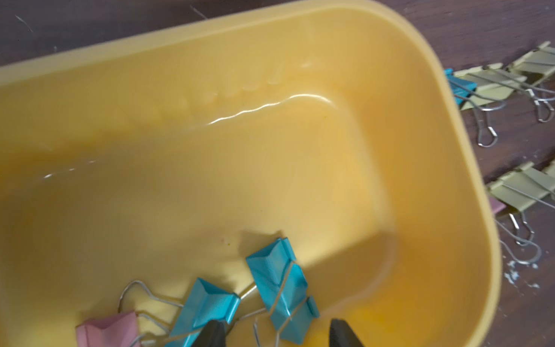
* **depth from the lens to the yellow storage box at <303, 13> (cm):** 10
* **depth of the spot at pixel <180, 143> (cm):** 15
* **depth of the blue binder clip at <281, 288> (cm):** 14
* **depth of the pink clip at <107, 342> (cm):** 12
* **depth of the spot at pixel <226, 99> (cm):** 14
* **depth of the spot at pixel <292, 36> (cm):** 11
